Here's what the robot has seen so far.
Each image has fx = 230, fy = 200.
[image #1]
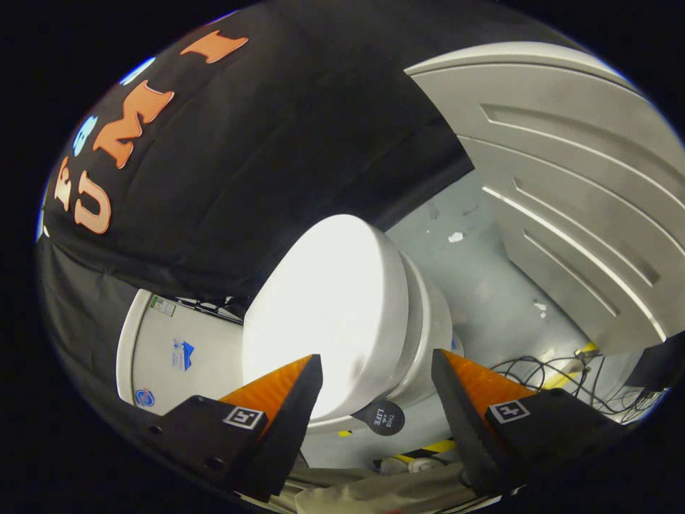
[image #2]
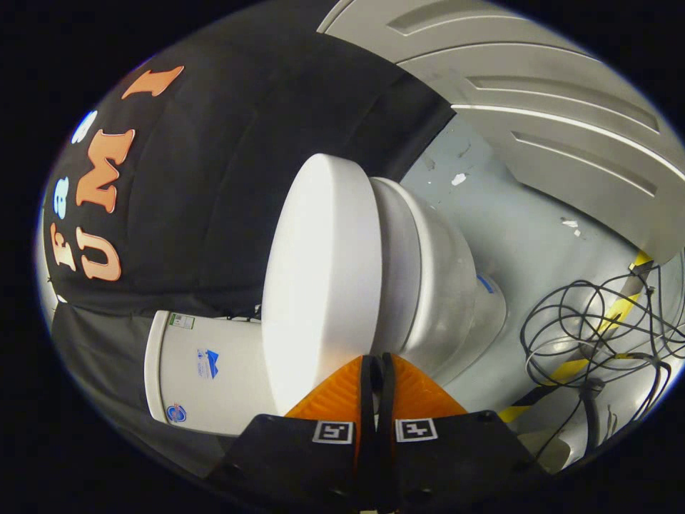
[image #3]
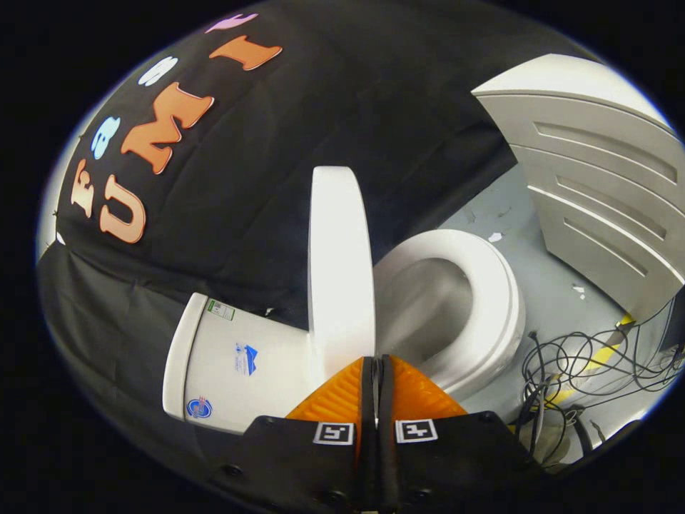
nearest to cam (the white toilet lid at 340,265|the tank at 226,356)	white toilet lid
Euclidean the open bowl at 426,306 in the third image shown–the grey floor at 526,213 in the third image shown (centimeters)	70
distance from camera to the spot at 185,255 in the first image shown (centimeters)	95
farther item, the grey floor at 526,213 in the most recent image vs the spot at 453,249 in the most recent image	grey floor at 526,213 in the most recent image
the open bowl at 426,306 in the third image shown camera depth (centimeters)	52
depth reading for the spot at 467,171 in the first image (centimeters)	90
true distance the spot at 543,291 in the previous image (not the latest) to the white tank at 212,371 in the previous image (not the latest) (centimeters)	76
